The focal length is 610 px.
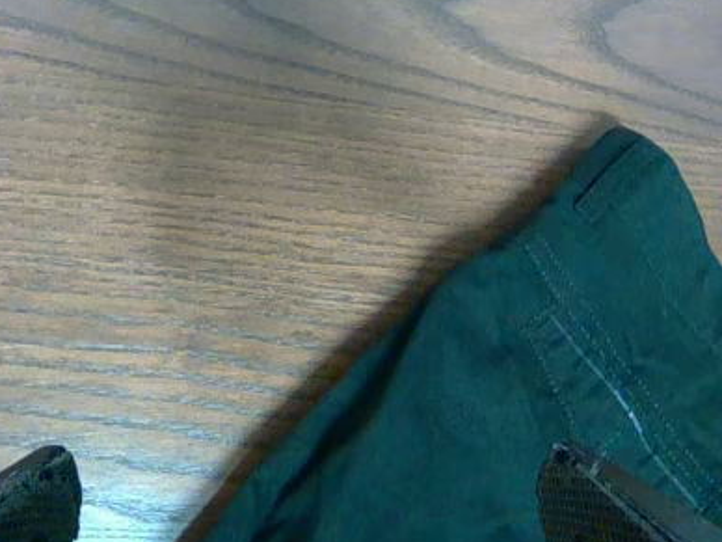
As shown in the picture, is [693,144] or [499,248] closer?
[499,248]

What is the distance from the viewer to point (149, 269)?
25.7cm

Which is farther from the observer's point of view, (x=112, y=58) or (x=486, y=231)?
(x=486, y=231)

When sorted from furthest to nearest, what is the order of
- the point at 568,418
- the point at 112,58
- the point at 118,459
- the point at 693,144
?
the point at 693,144 → the point at 568,418 → the point at 112,58 → the point at 118,459

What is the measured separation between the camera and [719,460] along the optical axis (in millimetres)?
313

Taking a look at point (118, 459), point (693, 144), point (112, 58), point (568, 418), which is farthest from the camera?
point (693, 144)

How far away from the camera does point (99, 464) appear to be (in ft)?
0.792

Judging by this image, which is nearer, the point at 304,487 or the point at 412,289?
the point at 304,487

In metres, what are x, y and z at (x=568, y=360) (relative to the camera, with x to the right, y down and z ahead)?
(0.096, 0.042, 0.292)

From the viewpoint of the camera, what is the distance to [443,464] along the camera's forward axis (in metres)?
0.266

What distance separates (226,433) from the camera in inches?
10.10

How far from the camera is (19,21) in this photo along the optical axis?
0.255m

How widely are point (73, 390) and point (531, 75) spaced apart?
0.879ft

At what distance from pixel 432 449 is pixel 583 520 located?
184mm

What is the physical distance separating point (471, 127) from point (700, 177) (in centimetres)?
13.3

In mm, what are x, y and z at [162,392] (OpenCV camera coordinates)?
(-85, 51, 252)

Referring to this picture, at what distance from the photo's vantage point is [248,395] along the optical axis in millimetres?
261

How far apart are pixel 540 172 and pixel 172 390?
0.208 m

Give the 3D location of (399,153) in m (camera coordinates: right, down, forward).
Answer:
(0.018, -0.057, 0.294)

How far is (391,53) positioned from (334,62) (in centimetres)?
3.0

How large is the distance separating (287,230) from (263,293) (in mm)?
31

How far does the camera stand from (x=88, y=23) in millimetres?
263

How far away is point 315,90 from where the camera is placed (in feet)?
0.943
